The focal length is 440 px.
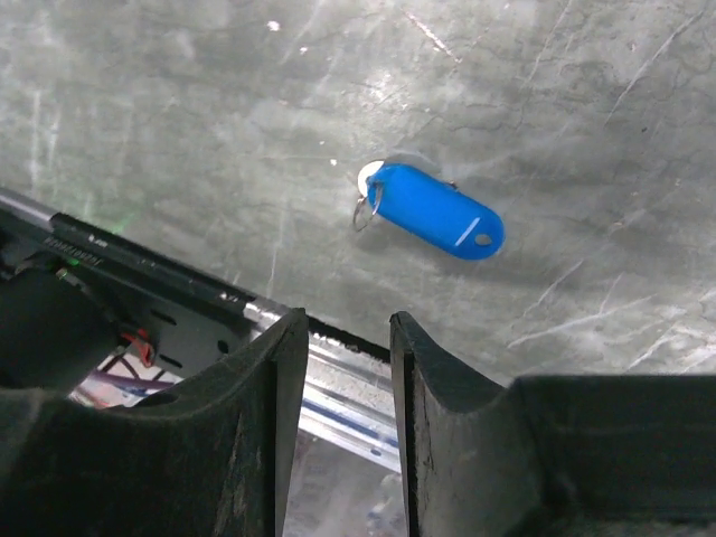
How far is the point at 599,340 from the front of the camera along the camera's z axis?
6.24 inches

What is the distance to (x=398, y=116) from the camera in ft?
0.439

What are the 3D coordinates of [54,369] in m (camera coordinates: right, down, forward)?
(-0.147, 0.049, 0.204)

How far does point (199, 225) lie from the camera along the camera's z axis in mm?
193

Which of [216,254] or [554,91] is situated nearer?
[554,91]

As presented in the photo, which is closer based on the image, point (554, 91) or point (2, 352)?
point (554, 91)

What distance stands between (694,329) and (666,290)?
0.062 feet

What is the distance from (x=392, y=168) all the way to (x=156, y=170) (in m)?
0.103

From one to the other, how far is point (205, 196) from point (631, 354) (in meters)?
0.175

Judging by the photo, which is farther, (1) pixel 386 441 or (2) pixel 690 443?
(1) pixel 386 441

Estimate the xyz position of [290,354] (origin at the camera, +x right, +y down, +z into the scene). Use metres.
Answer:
(-0.020, 0.023, 0.116)

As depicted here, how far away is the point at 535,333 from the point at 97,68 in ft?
0.626

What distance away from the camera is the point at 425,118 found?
13.1 centimetres

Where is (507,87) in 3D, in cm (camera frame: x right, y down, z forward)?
(3.8, -4.8, 11.8)

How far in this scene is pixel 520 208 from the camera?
13.8cm

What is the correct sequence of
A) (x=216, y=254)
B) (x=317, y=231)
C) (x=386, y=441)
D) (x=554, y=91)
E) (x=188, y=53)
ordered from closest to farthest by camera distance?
1. (x=554, y=91)
2. (x=188, y=53)
3. (x=317, y=231)
4. (x=216, y=254)
5. (x=386, y=441)

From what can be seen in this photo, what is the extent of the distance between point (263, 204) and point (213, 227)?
3.3 centimetres

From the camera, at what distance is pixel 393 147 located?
0.460 feet

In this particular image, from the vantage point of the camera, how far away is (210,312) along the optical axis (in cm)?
21.6

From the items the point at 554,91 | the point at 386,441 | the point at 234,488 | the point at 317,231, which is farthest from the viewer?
the point at 386,441

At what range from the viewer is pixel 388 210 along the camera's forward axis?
0.150 metres

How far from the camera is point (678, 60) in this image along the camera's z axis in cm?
10.3

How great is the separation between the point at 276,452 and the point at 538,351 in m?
0.113
